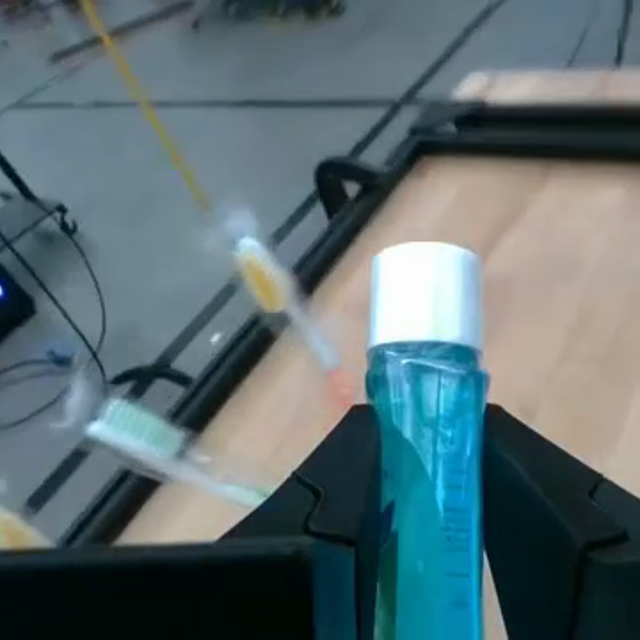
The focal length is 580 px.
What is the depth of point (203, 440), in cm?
39.0
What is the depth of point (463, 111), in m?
0.58
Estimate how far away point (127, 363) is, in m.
1.82
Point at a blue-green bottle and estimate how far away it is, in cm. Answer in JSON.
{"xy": [427, 379], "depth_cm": 9.5}
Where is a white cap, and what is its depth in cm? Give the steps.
Location: (427, 303)
Opposite edges: (373, 294), (481, 296)
Size in the image = √((481 - 373)² + (296 - 294)²) = 108 px
Physical size ≈ 2.0 cm
Distance from the camera = focal length · physical size / size in the image = 580 · 2.0 / 108 = 10.7 cm
